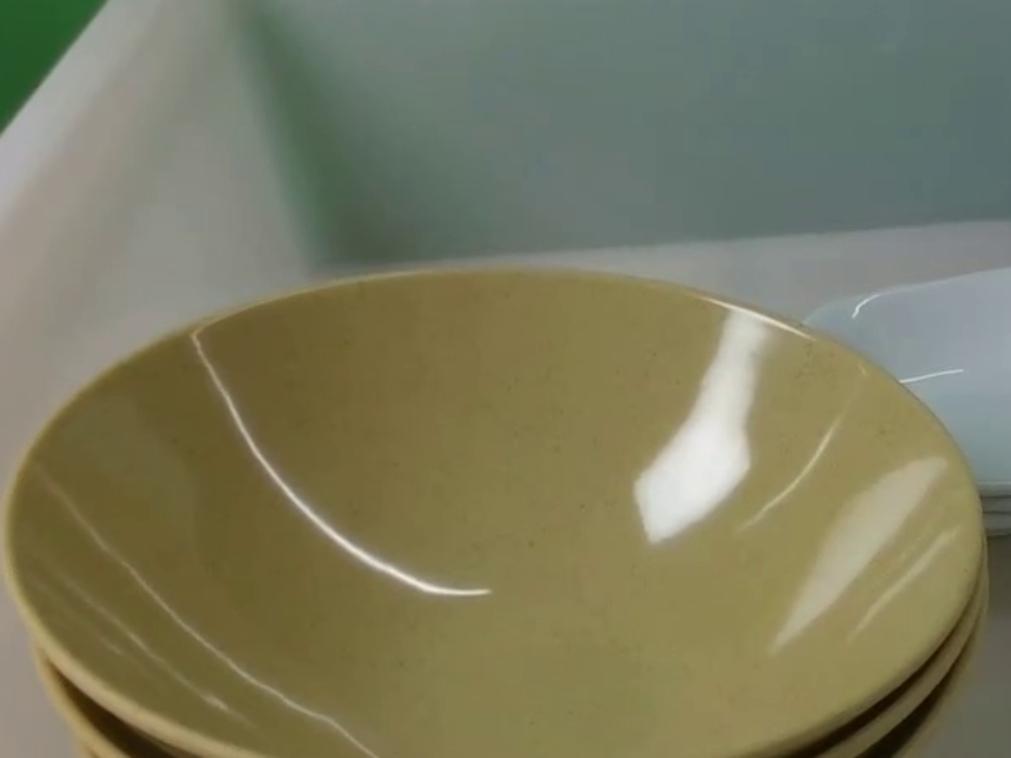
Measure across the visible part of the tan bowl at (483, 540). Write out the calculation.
Actual size ≈ 21.3 cm
Opposite edges: (7, 571), (980, 518)
Apparent size = √((980 − 7)² + (571 − 518)²) = 974 px
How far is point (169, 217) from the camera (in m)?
0.532
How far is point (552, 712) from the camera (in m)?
0.404
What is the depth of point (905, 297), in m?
0.548
